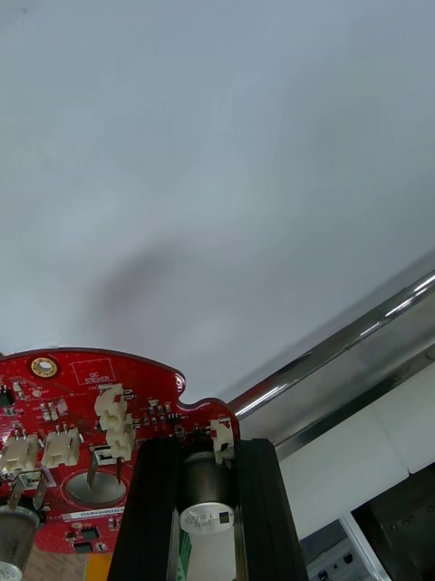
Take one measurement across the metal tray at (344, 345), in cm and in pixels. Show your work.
Actual size ≈ 3.7 cm
Edge pixels: (328, 339), (369, 403)
Apparent size = sqrt((369 - 328)^2 + (403 - 339)^2) = 76 px
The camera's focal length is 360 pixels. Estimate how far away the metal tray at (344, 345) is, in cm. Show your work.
Depth = focal length * actual size / apparent size = 360 * 3.7 / 76 = 17.5 cm
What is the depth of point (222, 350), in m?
0.18
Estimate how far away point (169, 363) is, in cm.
18.0
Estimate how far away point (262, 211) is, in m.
0.16
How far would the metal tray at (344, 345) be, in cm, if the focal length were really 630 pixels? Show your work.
Depth = focal length * actual size / apparent size = 630 * 3.7 / 76 = 30.7 cm
